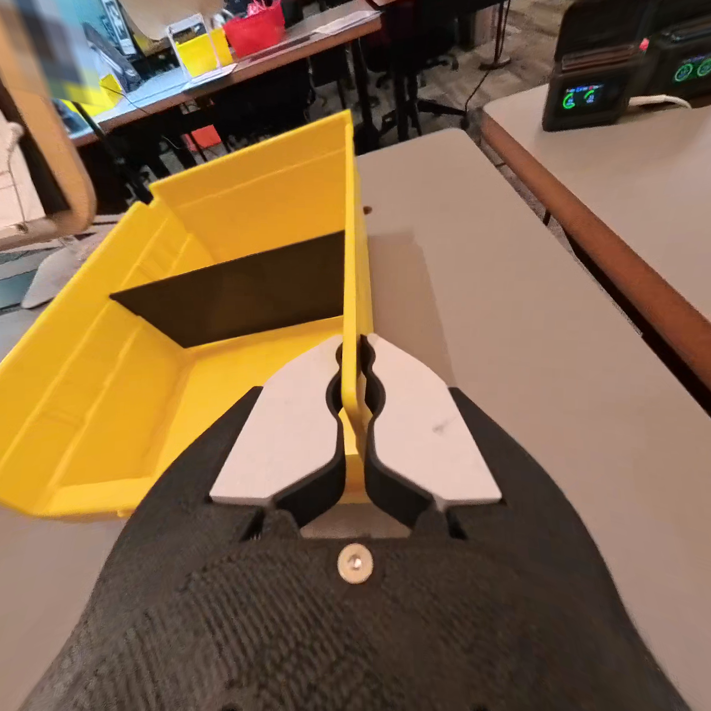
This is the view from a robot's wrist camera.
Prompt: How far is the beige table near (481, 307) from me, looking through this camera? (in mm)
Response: 241 mm or so.

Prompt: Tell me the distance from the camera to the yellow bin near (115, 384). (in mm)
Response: Around 221 mm.

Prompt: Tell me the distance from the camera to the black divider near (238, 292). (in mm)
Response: 238 mm, roughly.

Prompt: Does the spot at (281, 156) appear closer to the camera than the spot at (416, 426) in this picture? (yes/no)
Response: no

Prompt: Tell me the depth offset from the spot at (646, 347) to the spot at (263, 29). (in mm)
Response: Looks like 1026 mm.

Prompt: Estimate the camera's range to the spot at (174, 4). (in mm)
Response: 1056 mm from the camera.

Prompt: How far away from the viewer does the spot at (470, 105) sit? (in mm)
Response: That's 2176 mm.

